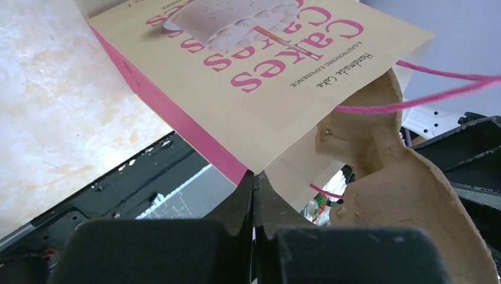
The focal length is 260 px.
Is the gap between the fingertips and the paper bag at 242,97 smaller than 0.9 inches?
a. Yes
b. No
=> b
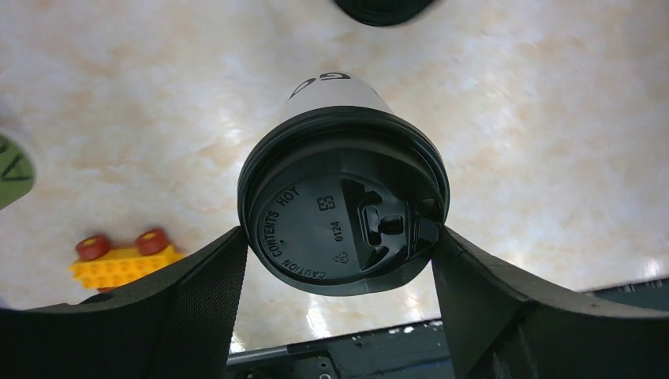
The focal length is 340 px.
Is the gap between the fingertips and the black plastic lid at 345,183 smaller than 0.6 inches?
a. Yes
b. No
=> b
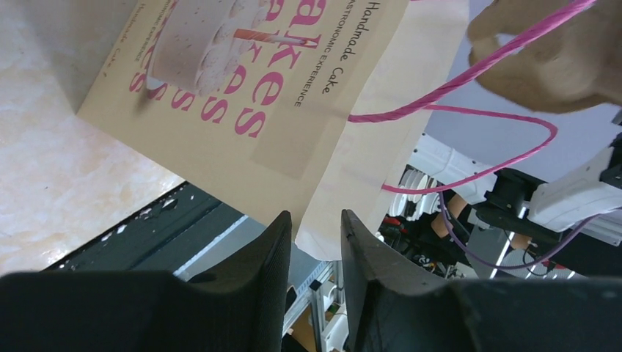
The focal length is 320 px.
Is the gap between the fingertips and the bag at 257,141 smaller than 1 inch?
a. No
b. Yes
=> a
